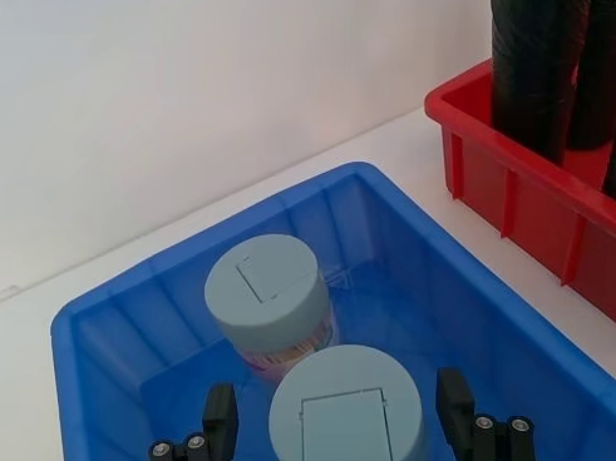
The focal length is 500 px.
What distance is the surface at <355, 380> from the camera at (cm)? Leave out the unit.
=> 15.3
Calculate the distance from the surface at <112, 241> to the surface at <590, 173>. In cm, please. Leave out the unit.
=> 33.2
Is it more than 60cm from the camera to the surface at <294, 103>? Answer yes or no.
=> No
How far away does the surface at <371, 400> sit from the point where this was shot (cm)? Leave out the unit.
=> 14.8
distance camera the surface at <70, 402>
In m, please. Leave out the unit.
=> 0.183
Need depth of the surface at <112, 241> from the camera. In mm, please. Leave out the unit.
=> 362
